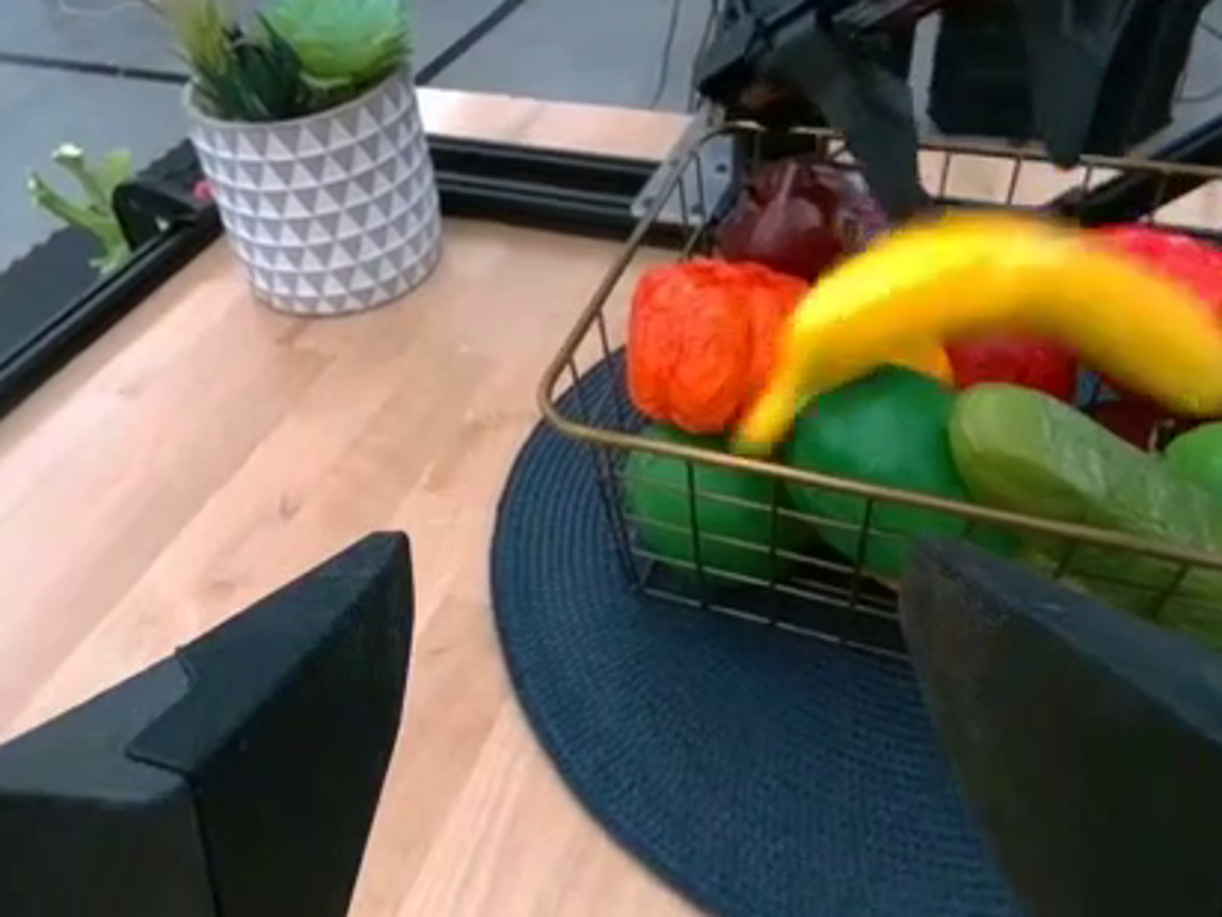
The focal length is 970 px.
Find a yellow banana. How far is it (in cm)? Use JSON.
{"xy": [989, 271], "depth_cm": 29.0}
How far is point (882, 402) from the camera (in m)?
0.309
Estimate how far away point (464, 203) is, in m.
0.650
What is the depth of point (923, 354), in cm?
31.3
